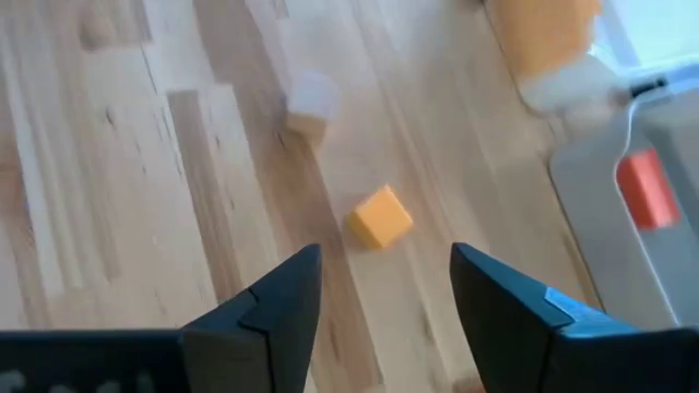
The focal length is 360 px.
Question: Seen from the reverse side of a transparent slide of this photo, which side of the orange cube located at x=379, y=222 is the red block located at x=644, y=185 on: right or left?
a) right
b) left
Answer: b)

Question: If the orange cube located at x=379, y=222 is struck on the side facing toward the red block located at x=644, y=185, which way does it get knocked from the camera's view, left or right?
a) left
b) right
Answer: a)

